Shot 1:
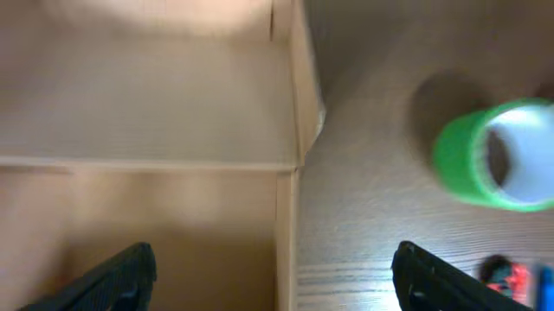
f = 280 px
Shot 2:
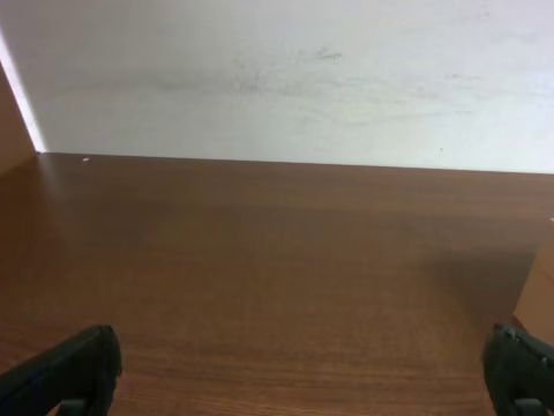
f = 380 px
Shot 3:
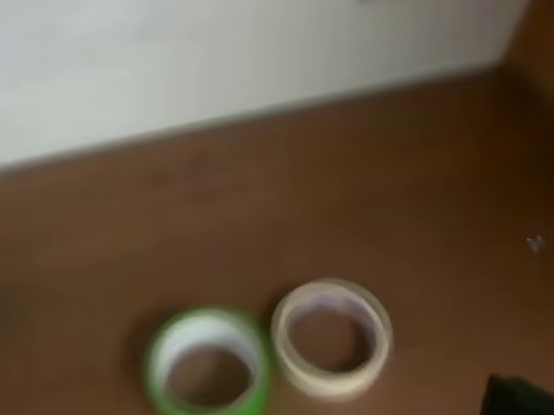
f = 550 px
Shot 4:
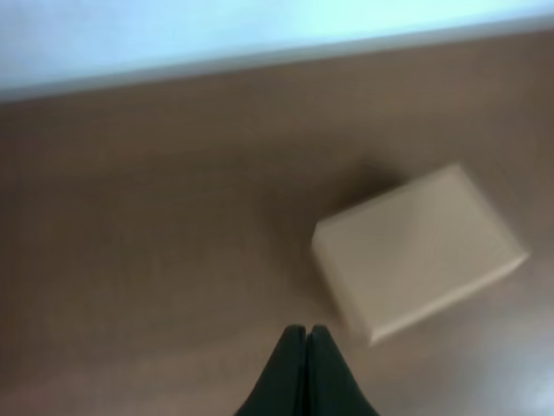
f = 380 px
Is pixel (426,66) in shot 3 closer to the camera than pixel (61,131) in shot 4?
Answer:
nope
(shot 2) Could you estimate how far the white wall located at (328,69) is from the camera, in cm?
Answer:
55.2
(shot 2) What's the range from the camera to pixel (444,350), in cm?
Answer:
28.9
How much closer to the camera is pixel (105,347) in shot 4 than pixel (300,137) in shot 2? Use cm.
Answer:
12.1
